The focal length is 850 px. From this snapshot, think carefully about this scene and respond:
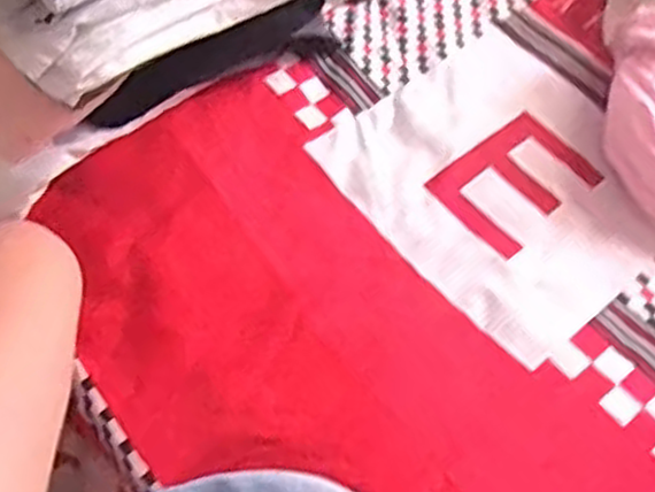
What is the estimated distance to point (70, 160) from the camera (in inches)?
29.96

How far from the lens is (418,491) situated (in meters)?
0.720

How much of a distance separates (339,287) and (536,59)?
0.389 metres

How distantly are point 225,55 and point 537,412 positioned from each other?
0.424 meters

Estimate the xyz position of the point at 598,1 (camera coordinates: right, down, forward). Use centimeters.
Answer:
(32.1, -29.2, 101.2)

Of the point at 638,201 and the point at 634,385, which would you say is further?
the point at 638,201

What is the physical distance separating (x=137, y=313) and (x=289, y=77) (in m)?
0.296

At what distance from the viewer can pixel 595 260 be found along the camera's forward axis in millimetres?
830

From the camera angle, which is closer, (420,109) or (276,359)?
(276,359)

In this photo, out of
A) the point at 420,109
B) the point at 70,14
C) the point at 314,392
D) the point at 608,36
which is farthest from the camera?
the point at 608,36

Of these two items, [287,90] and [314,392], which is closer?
[314,392]

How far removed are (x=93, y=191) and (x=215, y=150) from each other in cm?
12.4

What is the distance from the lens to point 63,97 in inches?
25.84

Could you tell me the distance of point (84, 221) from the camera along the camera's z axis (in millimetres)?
788

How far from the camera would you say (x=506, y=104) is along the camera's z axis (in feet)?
3.015

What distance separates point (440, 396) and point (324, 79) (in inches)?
13.59

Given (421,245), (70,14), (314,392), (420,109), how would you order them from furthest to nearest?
(420,109)
(421,245)
(314,392)
(70,14)

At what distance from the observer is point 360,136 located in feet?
2.819

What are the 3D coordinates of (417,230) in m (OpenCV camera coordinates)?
(0.084, -0.016, 0.814)

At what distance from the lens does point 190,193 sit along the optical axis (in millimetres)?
795

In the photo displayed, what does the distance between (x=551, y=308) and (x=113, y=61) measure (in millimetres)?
445

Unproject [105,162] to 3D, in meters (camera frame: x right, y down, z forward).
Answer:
(-0.216, -0.081, 0.802)

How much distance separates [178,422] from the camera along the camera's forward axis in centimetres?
71.4
